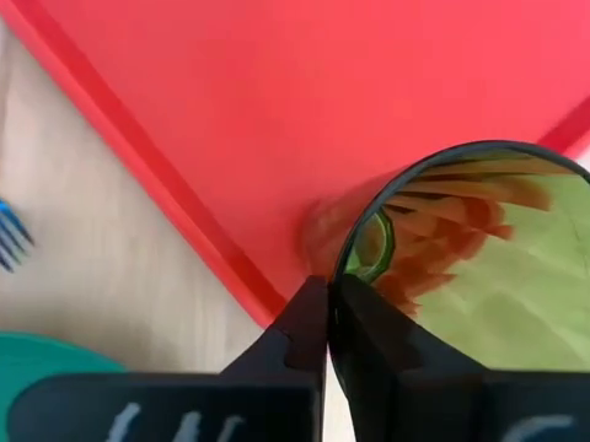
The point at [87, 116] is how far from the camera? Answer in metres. 0.211 m
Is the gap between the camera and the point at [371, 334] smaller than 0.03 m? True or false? False
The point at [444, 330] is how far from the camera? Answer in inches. 5.4 in
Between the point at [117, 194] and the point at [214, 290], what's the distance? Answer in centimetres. 8.2 cm
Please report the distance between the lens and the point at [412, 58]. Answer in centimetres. 27.2 cm
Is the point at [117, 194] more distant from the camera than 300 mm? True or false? False
